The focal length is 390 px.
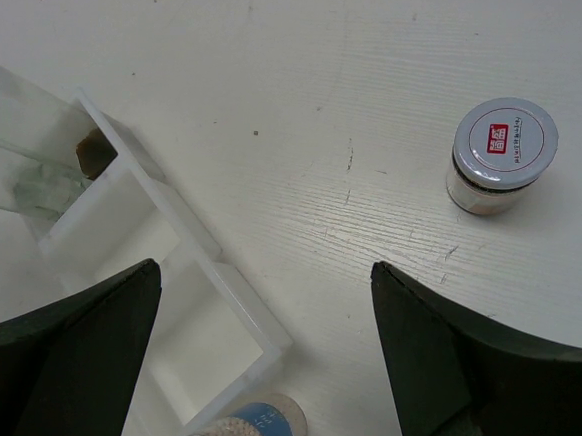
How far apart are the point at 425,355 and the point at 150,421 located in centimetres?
35.3

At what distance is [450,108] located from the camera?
1.219 ft

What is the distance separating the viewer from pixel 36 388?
0.240 feet

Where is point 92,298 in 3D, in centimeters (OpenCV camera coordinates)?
(-5.2, 2.1, 10.0)

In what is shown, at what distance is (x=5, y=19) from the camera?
0.629m

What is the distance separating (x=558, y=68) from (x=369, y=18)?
185 mm

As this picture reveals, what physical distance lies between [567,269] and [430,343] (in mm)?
294

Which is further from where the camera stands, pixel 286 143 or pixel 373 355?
pixel 286 143

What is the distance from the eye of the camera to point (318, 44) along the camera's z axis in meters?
0.431

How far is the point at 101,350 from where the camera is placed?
0.100 meters

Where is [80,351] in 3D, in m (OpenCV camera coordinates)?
(-0.049, 0.031, 0.089)

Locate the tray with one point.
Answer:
[162,219]

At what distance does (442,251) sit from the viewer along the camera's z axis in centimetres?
34.8

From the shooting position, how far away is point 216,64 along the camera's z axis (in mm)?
470

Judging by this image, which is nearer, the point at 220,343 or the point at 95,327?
the point at 95,327

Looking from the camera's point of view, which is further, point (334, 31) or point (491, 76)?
point (334, 31)

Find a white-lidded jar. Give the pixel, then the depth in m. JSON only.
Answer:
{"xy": [502, 154], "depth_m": 0.260}

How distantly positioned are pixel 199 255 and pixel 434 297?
0.846ft

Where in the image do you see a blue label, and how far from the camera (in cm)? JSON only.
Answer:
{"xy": [275, 430], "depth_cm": 29.8}

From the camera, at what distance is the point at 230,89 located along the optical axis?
17.95 inches
